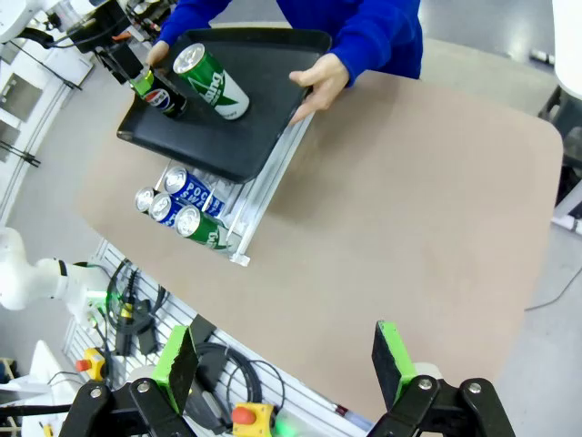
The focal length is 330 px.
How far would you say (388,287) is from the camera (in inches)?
19.73

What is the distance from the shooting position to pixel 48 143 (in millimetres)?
3085

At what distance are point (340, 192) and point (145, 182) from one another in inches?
19.91

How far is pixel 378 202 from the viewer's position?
0.55m

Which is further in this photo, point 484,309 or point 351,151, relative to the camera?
point 351,151

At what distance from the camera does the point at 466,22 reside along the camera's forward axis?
154.0 cm

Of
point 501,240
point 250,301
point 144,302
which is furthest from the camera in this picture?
point 144,302

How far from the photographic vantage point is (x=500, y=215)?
46.1cm

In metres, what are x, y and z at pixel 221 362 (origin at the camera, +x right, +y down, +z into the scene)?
(-0.163, 0.312, 0.715)

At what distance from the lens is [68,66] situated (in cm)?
291.8

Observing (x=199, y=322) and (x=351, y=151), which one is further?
(x=199, y=322)

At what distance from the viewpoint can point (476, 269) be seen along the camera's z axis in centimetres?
45.6

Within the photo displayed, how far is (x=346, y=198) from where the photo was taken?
1.867 ft

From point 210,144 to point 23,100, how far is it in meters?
4.09

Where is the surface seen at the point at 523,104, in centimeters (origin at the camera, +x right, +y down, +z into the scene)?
(116.7, -62.2, 130.5)

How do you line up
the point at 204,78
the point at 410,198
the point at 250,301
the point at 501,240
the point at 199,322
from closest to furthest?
the point at 204,78
the point at 501,240
the point at 410,198
the point at 250,301
the point at 199,322

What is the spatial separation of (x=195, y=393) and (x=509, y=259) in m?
0.69

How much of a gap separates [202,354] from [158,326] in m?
0.17

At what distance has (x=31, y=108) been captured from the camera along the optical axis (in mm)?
2949

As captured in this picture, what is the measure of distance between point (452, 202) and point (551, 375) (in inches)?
46.18

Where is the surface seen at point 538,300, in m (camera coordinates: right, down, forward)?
(1.043, 0.309, 1.106)

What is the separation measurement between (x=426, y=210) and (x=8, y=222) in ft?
15.15

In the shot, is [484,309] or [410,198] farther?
[410,198]
